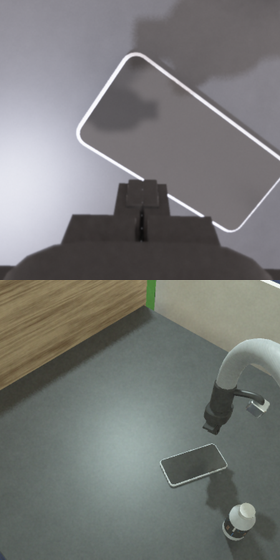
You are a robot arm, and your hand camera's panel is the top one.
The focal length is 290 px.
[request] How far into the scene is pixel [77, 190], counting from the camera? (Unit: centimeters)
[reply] 22.1
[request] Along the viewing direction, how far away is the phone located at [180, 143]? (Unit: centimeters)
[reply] 20.9
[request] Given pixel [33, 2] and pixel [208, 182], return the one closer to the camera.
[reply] pixel [33, 2]
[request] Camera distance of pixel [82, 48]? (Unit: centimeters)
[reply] 19.3
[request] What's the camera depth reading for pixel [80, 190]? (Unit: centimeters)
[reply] 22.1
